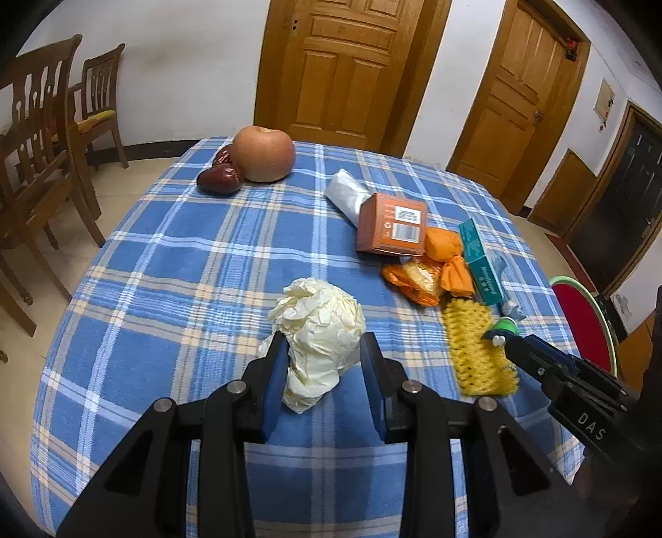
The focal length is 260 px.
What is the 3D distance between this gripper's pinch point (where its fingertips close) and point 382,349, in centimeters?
5.3

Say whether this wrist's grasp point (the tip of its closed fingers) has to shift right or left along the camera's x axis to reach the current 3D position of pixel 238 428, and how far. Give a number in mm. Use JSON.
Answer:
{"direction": "left", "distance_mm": 25}

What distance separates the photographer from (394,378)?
0.080 m

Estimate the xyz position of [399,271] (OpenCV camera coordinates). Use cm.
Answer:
(5.6, -0.2, 19.6)

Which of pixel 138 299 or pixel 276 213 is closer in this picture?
pixel 138 299

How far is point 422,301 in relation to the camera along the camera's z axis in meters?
0.184

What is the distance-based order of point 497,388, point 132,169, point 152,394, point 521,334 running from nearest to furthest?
point 152,394, point 497,388, point 521,334, point 132,169

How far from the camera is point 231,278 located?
180 mm

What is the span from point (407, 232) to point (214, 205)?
0.609 feet

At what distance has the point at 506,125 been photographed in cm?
140.1

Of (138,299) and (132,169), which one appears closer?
(138,299)

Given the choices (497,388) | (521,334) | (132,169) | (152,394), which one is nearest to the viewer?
(152,394)

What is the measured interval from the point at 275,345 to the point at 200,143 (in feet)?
1.273

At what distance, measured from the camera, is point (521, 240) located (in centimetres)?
31.6

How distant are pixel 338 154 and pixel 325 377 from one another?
0.347 metres

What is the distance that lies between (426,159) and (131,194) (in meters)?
1.870

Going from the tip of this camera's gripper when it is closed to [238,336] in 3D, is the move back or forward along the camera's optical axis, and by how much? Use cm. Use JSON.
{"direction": "forward", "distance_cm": 2.1}

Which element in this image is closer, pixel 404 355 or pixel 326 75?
pixel 404 355

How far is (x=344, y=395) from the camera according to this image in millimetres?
139

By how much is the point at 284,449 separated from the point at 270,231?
0.567ft

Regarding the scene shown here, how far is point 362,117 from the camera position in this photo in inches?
58.54

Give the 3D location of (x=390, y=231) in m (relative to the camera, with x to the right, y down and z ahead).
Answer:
(0.045, -0.031, 0.179)

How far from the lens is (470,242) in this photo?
7.70 inches

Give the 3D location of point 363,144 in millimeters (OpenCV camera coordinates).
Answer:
(256, -924, 1639)

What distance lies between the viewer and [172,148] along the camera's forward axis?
4.369 ft

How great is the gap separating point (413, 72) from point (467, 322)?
5.294 ft

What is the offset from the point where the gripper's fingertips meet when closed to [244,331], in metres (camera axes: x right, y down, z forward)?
(-0.054, 0.002, 0.024)
